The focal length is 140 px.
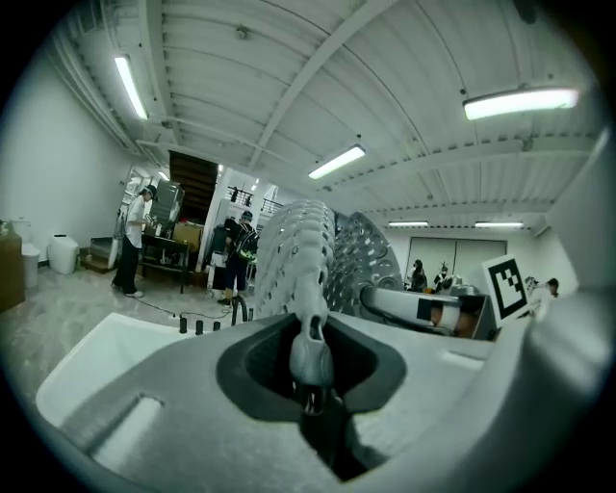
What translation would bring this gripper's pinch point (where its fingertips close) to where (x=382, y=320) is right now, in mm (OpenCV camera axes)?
(72, 29, 24)

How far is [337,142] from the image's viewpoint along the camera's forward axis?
6.301 feet

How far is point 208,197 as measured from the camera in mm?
3509

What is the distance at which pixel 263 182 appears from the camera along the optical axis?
309.8 centimetres

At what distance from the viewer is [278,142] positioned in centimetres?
215.0

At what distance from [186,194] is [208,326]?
3681 millimetres

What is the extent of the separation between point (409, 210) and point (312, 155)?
300.5 cm

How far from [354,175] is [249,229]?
2.257 metres

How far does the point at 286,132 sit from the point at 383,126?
1388mm

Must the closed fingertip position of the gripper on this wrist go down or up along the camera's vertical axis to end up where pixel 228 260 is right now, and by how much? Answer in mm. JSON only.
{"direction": "down", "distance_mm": 240}

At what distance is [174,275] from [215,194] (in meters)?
1.905

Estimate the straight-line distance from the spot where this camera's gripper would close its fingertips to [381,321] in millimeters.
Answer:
81

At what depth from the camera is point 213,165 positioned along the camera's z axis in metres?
2.924

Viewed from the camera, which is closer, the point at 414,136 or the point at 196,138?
the point at 414,136

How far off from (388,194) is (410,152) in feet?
4.909

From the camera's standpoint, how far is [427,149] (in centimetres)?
146.7

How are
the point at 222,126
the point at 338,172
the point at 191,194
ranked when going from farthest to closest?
the point at 191,194
the point at 338,172
the point at 222,126

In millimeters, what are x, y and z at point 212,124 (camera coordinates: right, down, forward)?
(-1584, -1965, 1756)

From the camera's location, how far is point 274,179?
323.4 cm

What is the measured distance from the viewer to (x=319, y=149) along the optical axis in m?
2.186

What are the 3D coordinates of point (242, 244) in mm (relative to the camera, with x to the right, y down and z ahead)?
(-1018, 19, 2149)

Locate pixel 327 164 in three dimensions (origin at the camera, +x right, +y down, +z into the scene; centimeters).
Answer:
(30.6, -120.8, 206.3)

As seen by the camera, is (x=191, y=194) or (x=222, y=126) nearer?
(x=222, y=126)

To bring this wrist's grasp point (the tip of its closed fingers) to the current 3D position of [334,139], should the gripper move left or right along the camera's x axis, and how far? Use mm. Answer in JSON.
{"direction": "right", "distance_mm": 389}

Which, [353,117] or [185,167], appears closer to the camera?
[353,117]

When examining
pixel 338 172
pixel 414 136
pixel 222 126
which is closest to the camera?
pixel 414 136

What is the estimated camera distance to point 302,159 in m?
2.551
